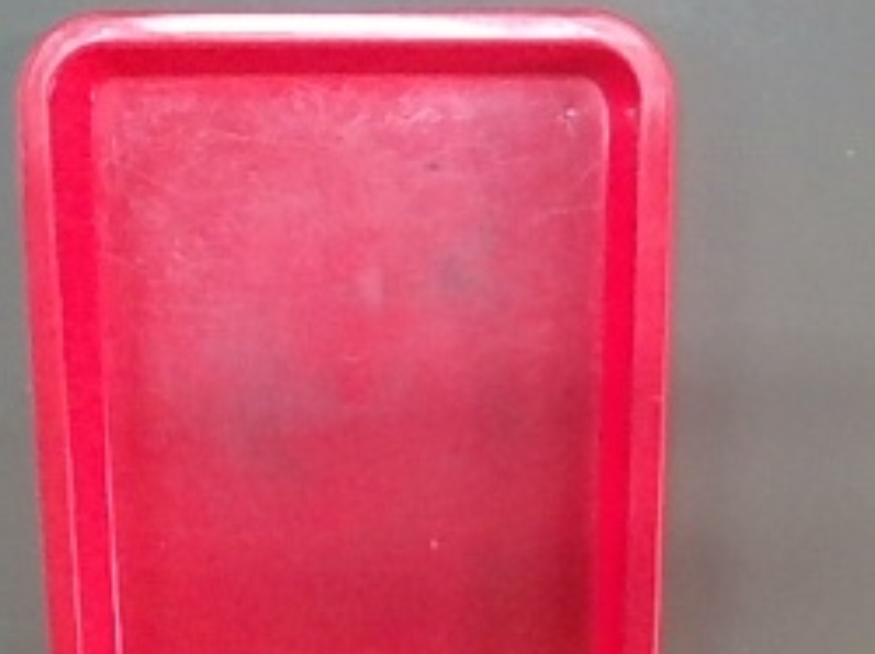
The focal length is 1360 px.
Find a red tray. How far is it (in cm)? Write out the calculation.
Pixel: (344, 250)
Edges: (36, 398), (663, 398)
Apparent size = 663 - 36 = 627 px
Actual size ≈ 26.3 cm
Distance from the camera = focal length × actual size / apparent size = 1360 × 26.3 / 627 = 57.0 cm
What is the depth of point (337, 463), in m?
0.602
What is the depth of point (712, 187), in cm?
57.6
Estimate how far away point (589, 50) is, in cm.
54.7
